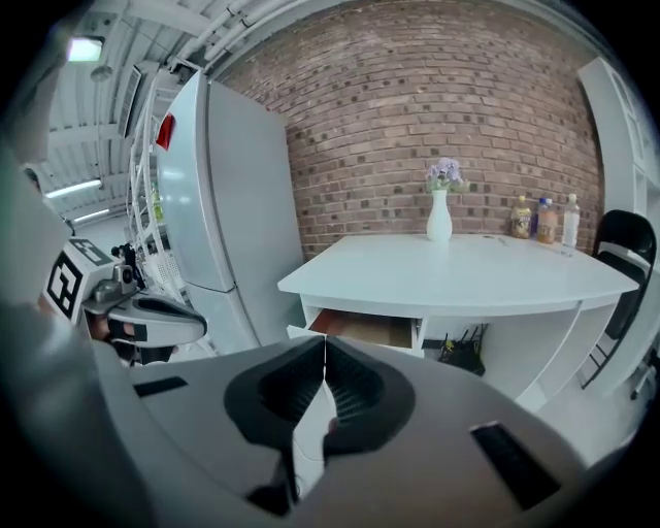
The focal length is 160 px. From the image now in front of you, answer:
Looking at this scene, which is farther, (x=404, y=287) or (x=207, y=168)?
(x=207, y=168)

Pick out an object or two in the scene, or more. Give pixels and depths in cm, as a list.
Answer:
- drawer [362, 330]: 40.1 cm

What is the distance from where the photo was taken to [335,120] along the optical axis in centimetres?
67.0

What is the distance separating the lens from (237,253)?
1.727 ft

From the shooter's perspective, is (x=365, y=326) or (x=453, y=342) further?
(x=453, y=342)

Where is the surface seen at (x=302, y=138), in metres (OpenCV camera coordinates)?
(-0.150, -0.720, 0.770)

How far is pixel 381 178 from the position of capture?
2.311 ft

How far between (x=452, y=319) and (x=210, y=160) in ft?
4.115

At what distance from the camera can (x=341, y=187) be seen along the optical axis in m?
0.794

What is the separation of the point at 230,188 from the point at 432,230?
30.85 inches

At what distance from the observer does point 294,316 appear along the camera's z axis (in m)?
0.870

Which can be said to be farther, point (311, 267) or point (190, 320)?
point (311, 267)

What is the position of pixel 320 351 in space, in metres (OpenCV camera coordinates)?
(-0.005, 0.061, 0.096)

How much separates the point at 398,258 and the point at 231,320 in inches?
25.81

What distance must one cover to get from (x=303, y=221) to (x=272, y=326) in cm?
63.3

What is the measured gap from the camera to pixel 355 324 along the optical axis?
427mm

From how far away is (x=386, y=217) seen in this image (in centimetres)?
75.9

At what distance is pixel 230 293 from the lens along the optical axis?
1.624 ft
